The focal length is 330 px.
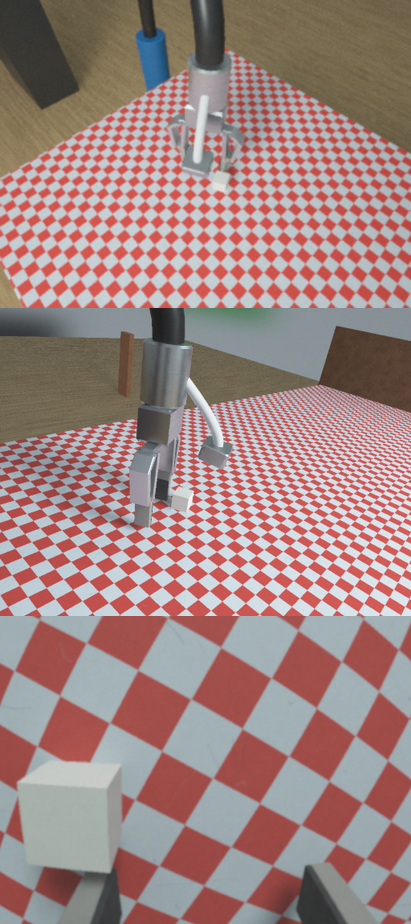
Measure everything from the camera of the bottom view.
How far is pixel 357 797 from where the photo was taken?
0.123 m

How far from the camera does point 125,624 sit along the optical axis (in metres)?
0.098

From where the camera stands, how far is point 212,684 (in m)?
0.106

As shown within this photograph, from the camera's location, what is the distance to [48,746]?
0.348 ft

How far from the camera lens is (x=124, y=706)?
105 millimetres

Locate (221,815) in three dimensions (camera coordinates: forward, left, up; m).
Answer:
(0.119, -0.006, -0.017)

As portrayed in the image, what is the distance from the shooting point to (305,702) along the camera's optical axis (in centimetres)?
11.1

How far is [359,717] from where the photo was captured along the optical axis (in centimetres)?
11.5

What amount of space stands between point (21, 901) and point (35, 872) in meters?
0.020

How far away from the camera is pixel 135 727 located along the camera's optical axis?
0.353 feet

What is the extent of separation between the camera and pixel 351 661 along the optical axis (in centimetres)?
10.9

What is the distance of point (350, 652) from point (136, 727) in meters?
0.082

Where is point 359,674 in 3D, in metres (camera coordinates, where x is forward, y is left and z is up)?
(0.110, -0.058, 0.035)

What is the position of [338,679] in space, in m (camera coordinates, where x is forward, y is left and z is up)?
(0.110, -0.049, 0.032)
